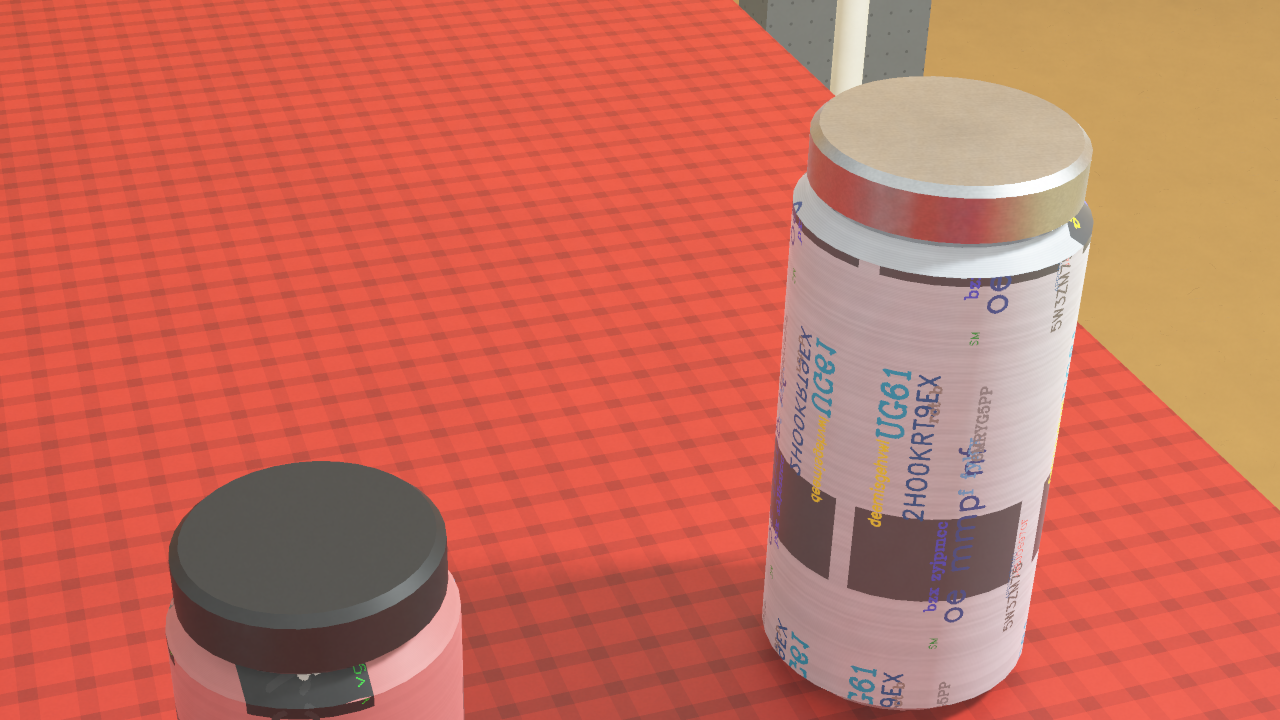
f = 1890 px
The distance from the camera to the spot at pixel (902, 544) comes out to 45 centimetres.
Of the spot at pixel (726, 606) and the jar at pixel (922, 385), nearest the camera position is the jar at pixel (922, 385).
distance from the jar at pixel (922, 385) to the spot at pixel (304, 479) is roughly 14 centimetres
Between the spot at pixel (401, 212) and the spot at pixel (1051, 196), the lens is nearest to the spot at pixel (1051, 196).
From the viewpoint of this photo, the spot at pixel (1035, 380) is 43 centimetres away.
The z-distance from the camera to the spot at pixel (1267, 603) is 53 centimetres.
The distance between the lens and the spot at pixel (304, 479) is 40 centimetres.
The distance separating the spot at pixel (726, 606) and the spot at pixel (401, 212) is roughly 26 centimetres.
